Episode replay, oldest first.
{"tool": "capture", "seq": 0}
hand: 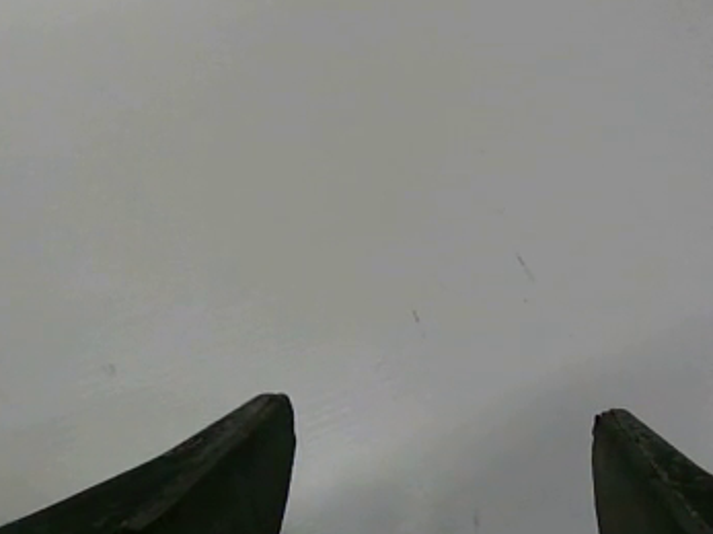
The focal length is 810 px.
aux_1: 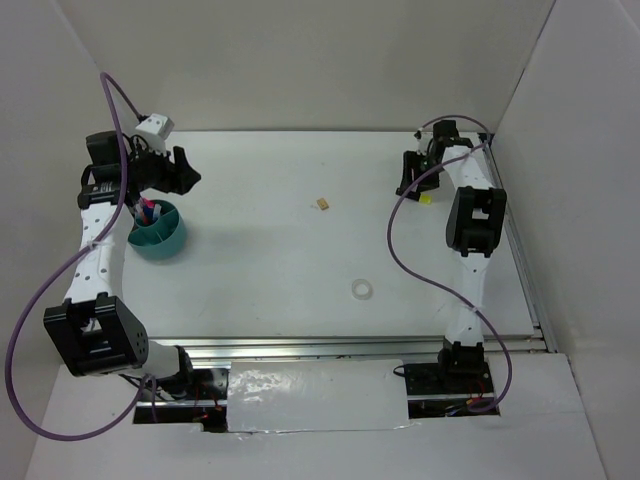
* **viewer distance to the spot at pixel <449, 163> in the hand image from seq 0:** 445 millimetres
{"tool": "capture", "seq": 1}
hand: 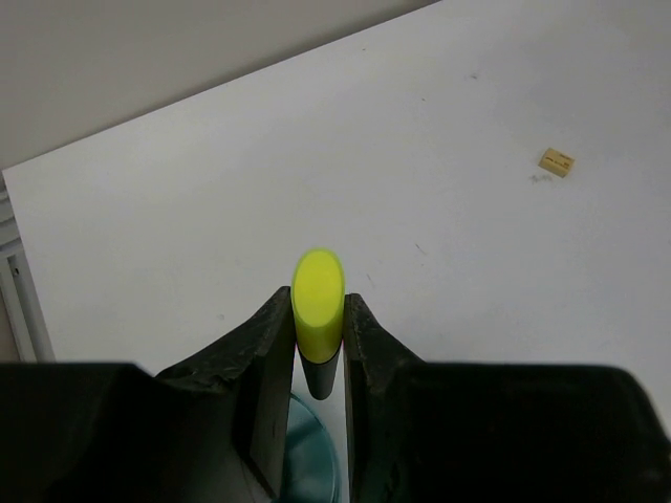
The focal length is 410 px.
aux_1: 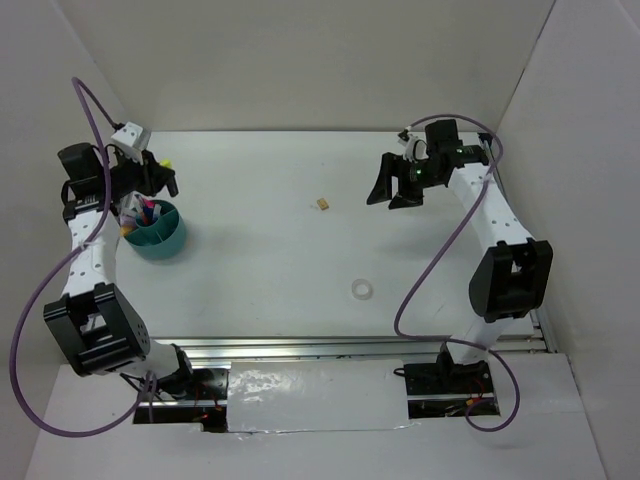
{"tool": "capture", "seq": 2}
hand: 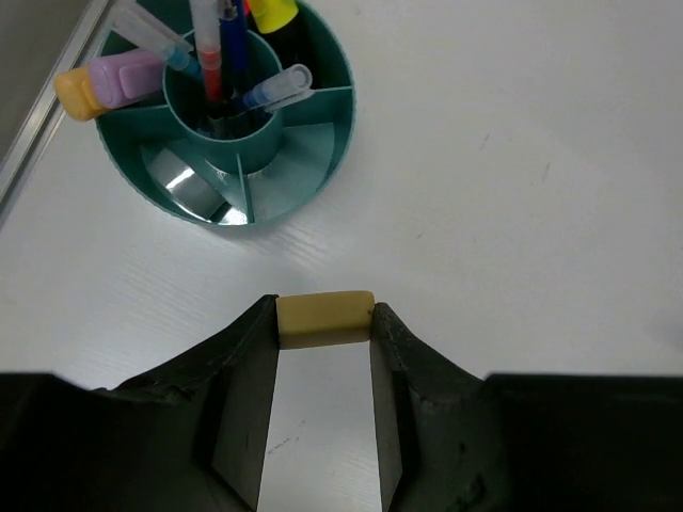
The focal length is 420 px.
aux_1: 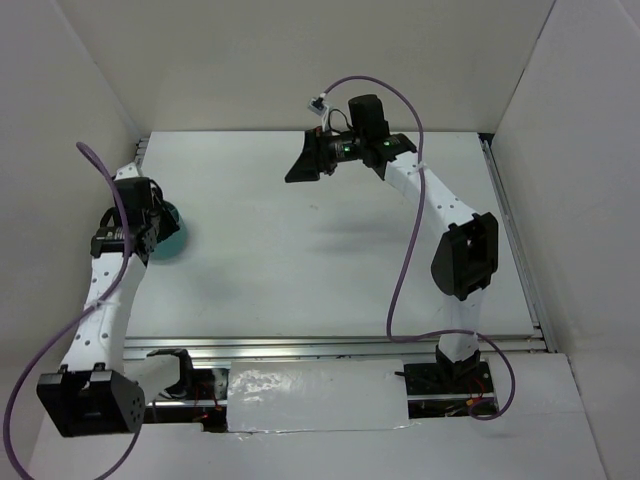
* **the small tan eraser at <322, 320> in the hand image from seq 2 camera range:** 133 millimetres
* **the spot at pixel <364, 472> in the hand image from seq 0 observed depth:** 393 millimetres
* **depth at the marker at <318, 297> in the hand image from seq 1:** 122 millimetres
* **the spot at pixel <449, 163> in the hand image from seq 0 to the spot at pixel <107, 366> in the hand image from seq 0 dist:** 204 millimetres
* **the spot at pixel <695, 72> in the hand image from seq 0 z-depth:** 459 millimetres
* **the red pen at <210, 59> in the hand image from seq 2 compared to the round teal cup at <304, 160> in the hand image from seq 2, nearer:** the red pen
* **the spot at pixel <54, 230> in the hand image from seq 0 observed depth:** 437 millimetres
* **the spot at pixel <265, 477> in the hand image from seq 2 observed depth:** 342 millimetres
